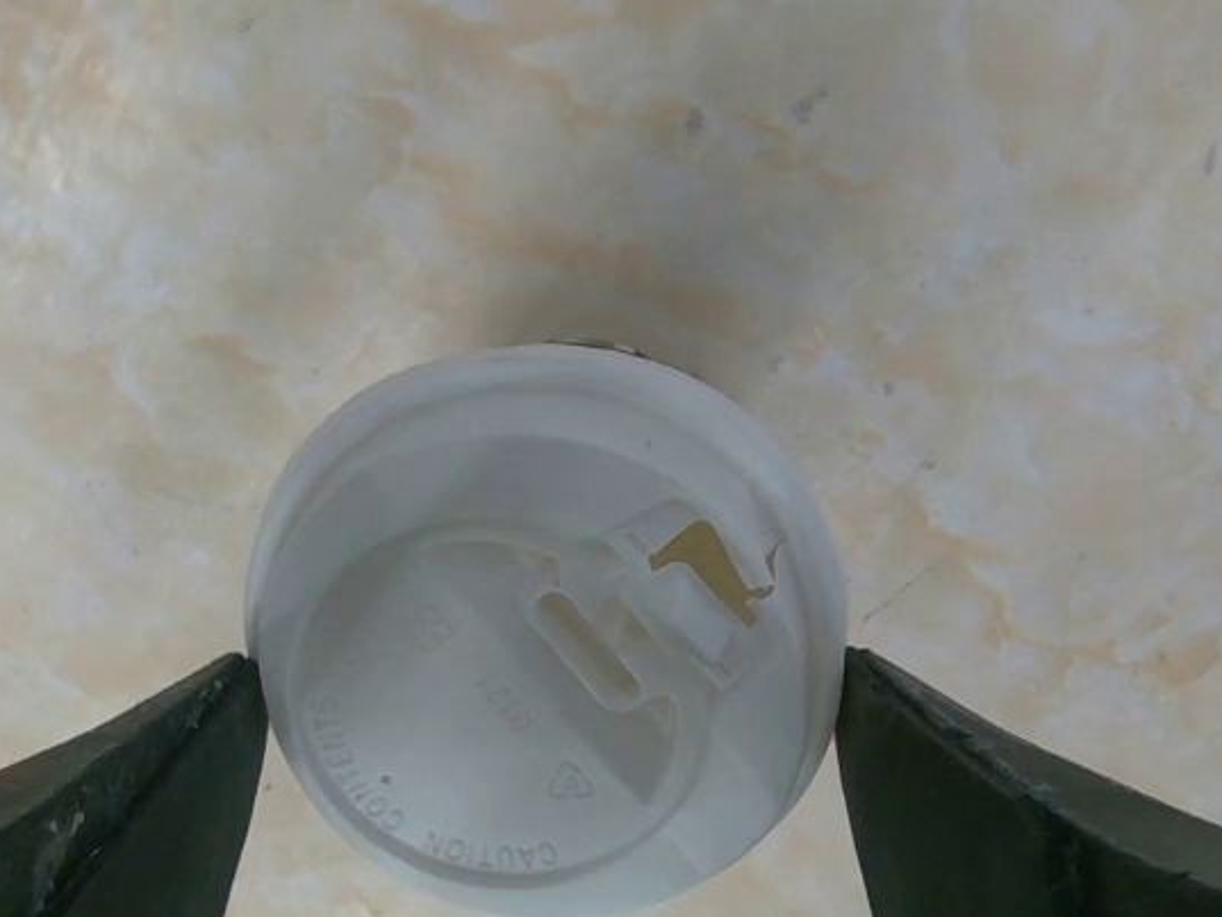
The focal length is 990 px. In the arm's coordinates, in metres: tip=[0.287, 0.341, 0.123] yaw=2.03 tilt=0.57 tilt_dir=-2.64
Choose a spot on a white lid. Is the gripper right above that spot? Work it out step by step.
White lid: at (547, 590)
Spot straight below the gripper: (552, 670)
Gap right in the image: about 0.000 m
Gap up in the image: about 0.019 m
Image right, in the arm's axes = (cos(yaw), sin(yaw)) = (cos(2.03), sin(2.03)) = (-0.443, 0.896)
Image up, in the arm's axes = (-sin(yaw), cos(yaw)) = (-0.896, -0.443)
Move = gap right * image right + gap up * image up = 0.000 * (-0.443, 0.896) + 0.019 * (-0.896, -0.443) = (-0.017, -0.008) m
Goal = tip + move = (0.287, 0.341) + (-0.017, -0.008) = (0.270, 0.333) m
Distance to move = sqrt((-0.017)^2 + (-0.008)^2) = 0.019 m
Lined up (within 0.02 m)? 0.019 < 0.02, so yes
